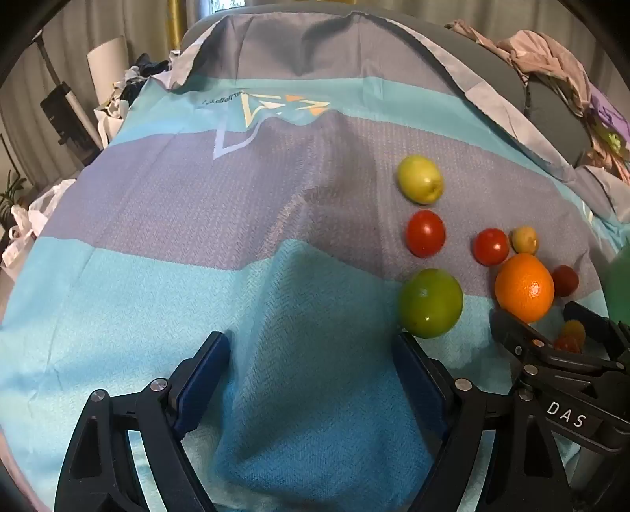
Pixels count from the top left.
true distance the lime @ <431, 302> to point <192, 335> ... 11.7cm
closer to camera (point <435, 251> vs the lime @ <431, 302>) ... The lime @ <431, 302>
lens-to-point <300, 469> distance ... 6.6cm
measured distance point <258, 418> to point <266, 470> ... 2.1cm
